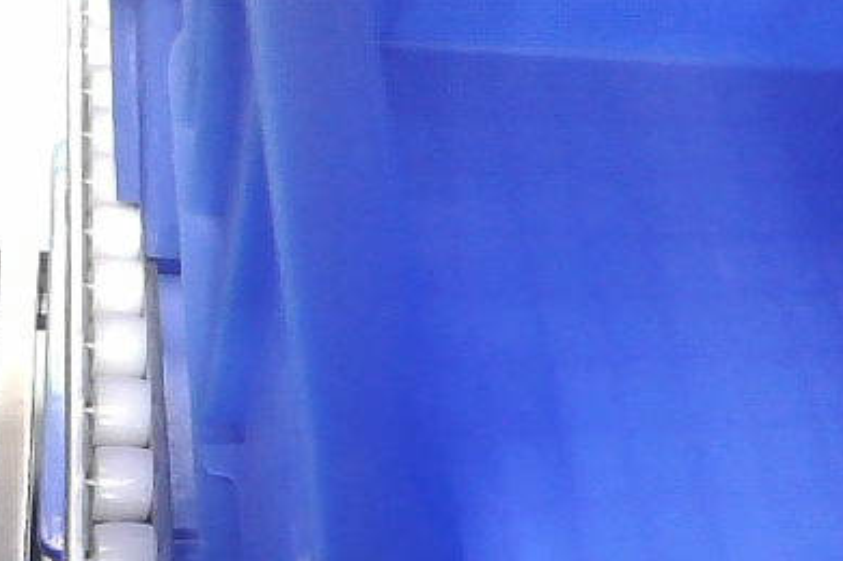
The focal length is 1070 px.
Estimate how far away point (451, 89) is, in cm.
34.2
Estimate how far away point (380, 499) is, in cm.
11.7
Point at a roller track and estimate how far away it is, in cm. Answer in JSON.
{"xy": [121, 549], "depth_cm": 40.7}
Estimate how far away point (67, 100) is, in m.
0.53
